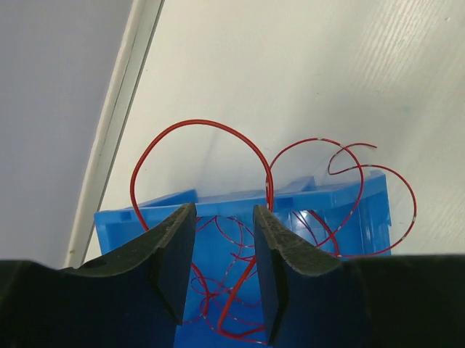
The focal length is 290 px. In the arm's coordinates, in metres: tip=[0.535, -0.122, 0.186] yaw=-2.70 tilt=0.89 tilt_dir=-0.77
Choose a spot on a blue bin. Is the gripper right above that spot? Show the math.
Blue bin: at (121, 222)
Spot straight below the gripper: (289, 183)
Gap right in the picture ~ -0.131 m
Gap up in the picture ~ -0.031 m
Picture right, in the arm's axes = (cos(yaw), sin(yaw)) = (cos(-2.70), sin(-2.70)) = (-0.904, -0.427)
Picture up, in the arm's axes = (-sin(yaw), cos(yaw)) = (0.427, -0.904)
Move = gap right * picture right + gap up * picture up = -0.131 * (-0.904, -0.427) + (-0.031) * (0.427, -0.904) = (0.105, 0.084) m
New position = tip + move = (0.535, -0.122) + (0.105, 0.084) = (0.640, -0.038) m
Distance to move = sqrt(0.105**2 + 0.084**2) = 0.134 m
Lined up (within 0.02 m)? 0.134 >= 0.02, so no
